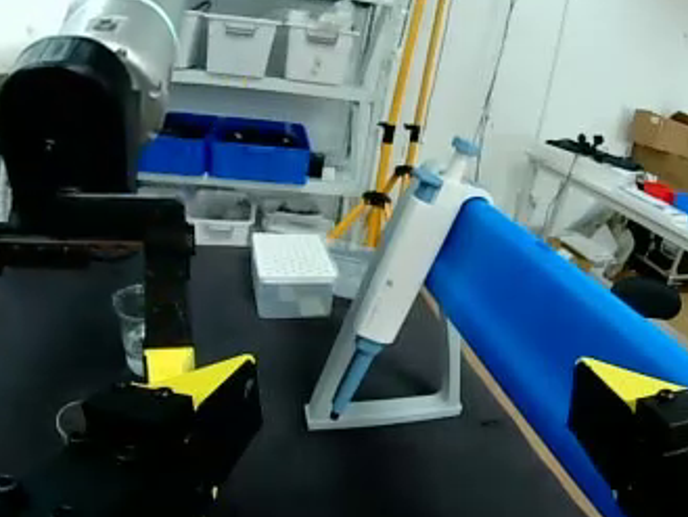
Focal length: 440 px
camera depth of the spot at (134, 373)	442 mm
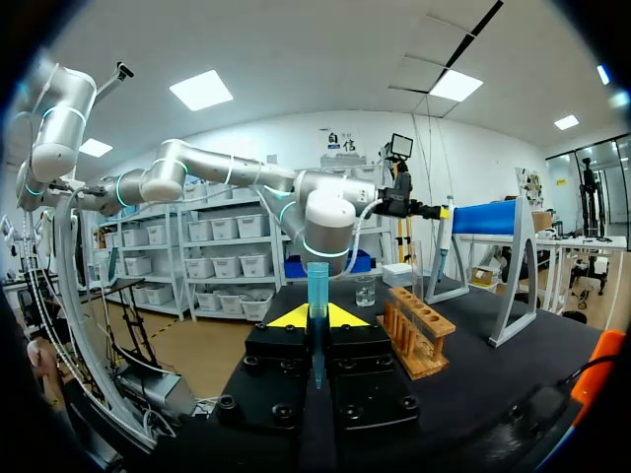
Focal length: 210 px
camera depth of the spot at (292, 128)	2589 mm
